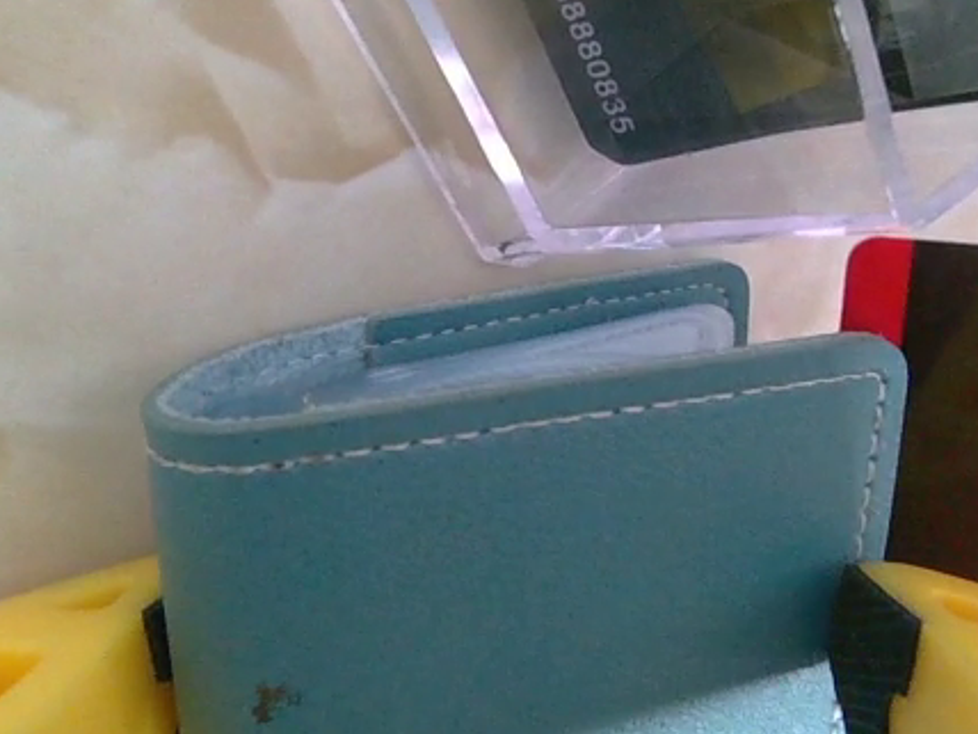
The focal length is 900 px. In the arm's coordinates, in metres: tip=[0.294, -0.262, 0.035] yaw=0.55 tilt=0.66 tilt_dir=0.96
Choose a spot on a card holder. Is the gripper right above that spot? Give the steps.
Card holder: at (499, 499)
Where the gripper would land: (534, 603)
Error right in the picture ≈ -0.012 m
Error up in the picture ≈ 0.020 m
Picture right, in the arm's axes = (cos(yaw), sin(yaw)) = (cos(0.55), sin(0.55)) = (0.853, 0.523)
Picture up, in the arm's axes = (-sin(yaw), cos(yaw)) = (-0.523, 0.853)
Move = error right × picture right + error up × picture up = -0.012 × (0.853, 0.523) + 0.020 × (-0.523, 0.853) = (-0.021, 0.011) m
New position = tip + move = (0.294, -0.262) + (-0.021, 0.011) = (0.273, -0.251) m
Length of the move = √((-0.021)² + 0.011²) = 0.024 m
Lined up (within 0.02 m)? 0.024 ≥ 0.02, so no
